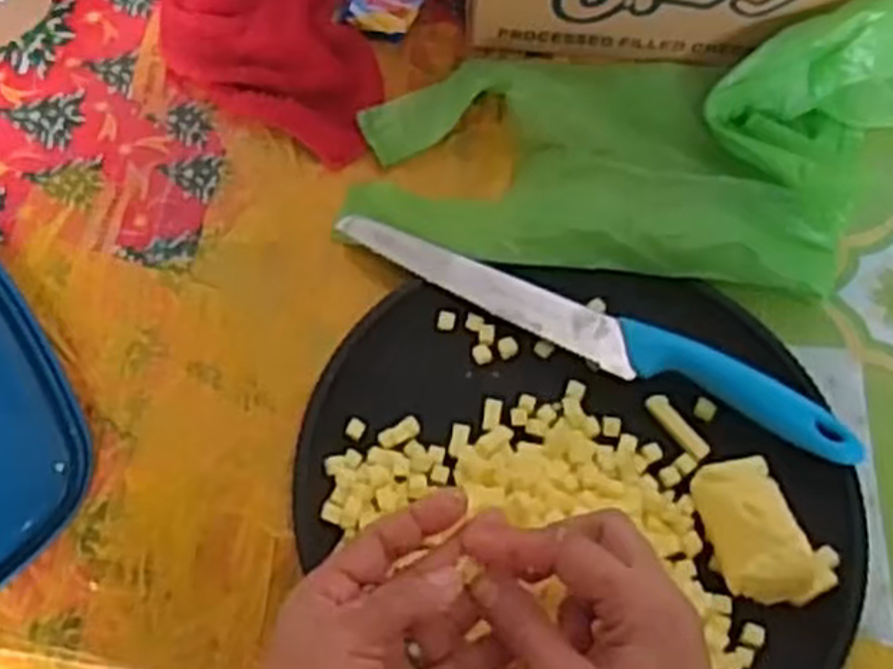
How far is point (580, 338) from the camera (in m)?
0.581
